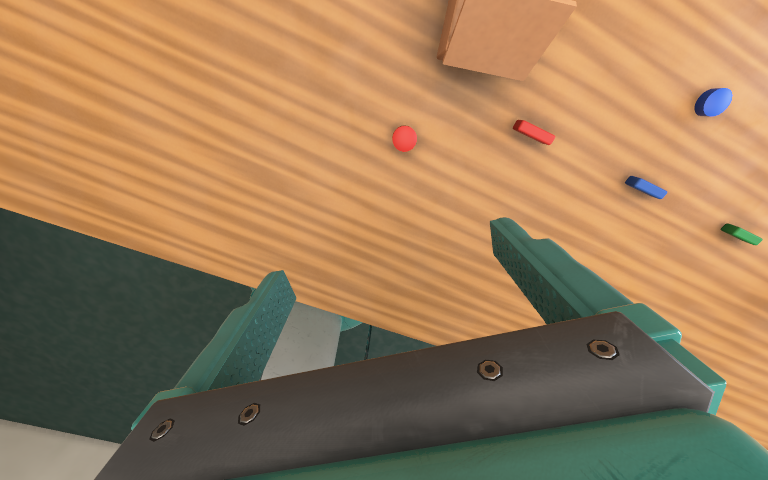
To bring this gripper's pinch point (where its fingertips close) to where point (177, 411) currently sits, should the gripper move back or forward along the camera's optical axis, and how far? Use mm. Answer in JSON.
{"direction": "back", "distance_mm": 87}

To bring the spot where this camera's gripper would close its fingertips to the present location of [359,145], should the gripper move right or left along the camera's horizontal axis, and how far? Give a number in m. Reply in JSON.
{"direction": "left", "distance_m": 0.024}

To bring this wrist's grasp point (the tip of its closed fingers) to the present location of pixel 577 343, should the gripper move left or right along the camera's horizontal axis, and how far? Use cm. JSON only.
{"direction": "right", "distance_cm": 3.6}

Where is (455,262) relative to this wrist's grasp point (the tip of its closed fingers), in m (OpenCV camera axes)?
(0.079, 0.014, 0.165)

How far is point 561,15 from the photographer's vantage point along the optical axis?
16.1cm

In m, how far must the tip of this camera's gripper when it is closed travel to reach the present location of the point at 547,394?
0.109

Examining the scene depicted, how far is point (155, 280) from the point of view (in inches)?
49.49

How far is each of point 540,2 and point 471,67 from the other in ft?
0.164

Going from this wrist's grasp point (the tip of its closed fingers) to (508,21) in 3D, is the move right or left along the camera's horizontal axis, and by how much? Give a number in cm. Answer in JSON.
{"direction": "right", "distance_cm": 7.2}

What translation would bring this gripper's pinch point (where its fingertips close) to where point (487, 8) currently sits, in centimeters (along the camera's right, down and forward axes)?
(5.8, -14.5, 1.0)

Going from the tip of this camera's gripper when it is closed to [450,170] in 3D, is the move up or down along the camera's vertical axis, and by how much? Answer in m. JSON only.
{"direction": "up", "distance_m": 0.079}

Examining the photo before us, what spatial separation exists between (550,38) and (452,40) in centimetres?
5.9

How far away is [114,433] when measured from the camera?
1747 mm

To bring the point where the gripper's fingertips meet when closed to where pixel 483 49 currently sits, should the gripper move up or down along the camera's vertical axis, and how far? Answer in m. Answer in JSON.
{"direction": "up", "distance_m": 0.137}

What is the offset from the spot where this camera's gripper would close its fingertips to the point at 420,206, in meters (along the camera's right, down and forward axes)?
(0.036, -0.046, 0.137)

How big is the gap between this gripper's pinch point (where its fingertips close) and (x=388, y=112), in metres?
0.159

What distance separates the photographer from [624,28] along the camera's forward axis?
0.736 ft

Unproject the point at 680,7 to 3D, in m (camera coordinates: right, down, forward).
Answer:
(0.229, -0.180, 0.219)

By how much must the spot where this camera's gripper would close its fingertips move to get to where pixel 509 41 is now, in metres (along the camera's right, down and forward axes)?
(0.078, -0.137, 0.026)

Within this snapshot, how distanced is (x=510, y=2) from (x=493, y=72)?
1.76 inches
